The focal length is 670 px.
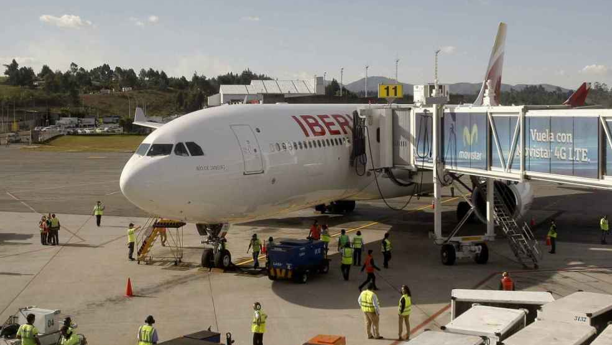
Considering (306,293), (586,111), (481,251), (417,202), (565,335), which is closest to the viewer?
(565,335)

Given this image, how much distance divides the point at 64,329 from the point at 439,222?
14565 mm

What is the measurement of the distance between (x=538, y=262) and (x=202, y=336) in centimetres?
1499

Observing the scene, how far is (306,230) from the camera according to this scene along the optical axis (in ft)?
103

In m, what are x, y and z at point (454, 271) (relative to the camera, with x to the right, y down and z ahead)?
(5.10, 3.41, 23.02)

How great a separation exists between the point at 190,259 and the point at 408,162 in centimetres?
937

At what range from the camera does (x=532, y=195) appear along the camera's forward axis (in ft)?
97.1

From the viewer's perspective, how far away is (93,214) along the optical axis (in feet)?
119

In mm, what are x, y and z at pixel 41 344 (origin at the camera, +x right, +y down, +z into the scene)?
(-6059, 3923, 15352)

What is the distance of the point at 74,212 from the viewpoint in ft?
124

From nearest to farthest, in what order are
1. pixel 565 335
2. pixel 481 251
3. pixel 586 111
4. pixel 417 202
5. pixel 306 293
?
pixel 565 335
pixel 586 111
pixel 306 293
pixel 481 251
pixel 417 202

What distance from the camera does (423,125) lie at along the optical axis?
25.7 m

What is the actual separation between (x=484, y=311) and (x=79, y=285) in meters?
13.5

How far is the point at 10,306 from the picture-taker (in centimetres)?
1917

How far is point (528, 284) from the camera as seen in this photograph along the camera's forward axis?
21.0 m

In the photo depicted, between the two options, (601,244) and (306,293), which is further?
(601,244)

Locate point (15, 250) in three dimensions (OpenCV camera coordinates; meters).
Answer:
(-11.89, 3.20, 27.49)

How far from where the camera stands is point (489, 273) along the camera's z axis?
22.7m

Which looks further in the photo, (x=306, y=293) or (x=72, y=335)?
(x=306, y=293)

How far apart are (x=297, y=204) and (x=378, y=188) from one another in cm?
549

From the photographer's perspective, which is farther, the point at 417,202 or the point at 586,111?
the point at 417,202

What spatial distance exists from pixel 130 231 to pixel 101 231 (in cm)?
682

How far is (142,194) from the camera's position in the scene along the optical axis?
64.4ft
